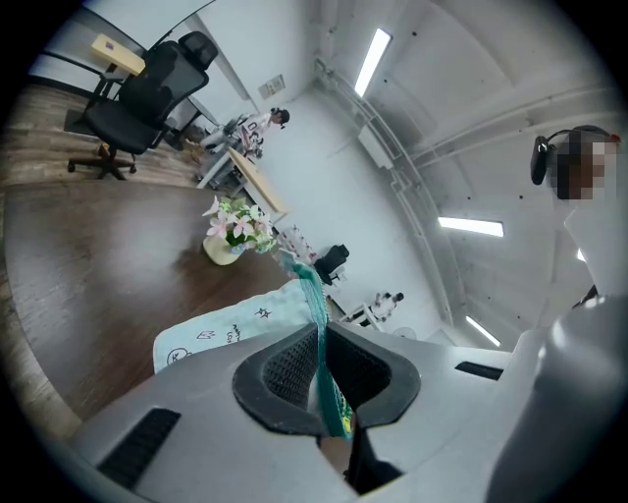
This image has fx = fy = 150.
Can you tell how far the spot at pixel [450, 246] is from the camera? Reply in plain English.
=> Depth: 2.61 m.
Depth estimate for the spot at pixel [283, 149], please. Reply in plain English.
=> Maybe 3.04 m.
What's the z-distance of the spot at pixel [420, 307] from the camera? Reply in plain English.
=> Maybe 4.04 m.
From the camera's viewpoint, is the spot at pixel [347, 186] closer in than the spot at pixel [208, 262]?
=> No.
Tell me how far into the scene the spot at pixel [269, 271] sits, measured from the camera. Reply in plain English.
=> It's roughly 0.64 m from the lens.
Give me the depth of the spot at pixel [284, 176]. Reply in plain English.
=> Somewhere near 3.20 m.
